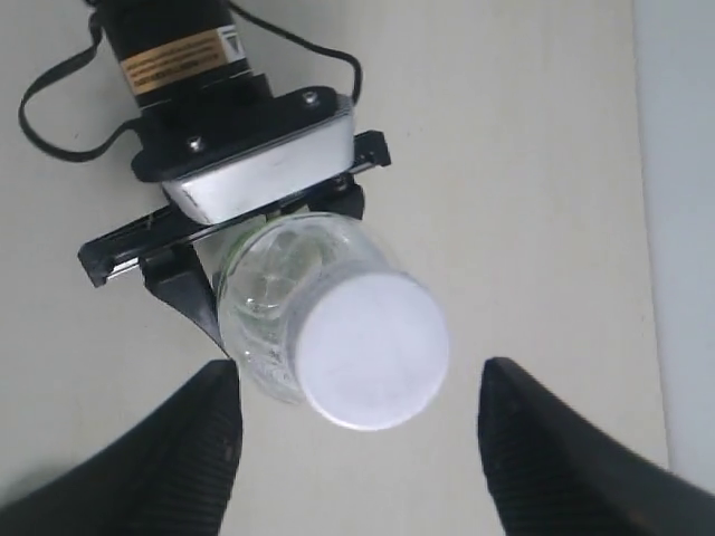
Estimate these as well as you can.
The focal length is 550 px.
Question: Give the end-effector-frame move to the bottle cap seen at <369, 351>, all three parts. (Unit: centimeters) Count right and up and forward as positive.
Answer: 0.2, 0.6, 1.2

